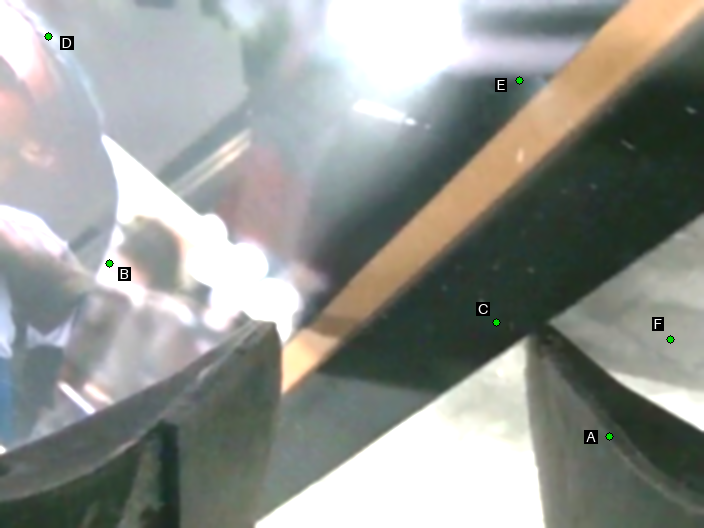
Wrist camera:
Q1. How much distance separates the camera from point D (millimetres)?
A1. 146

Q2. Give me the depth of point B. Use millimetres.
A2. 179

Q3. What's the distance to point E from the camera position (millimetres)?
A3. 107

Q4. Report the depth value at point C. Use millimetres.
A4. 136

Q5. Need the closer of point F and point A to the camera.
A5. point A

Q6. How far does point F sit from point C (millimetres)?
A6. 33

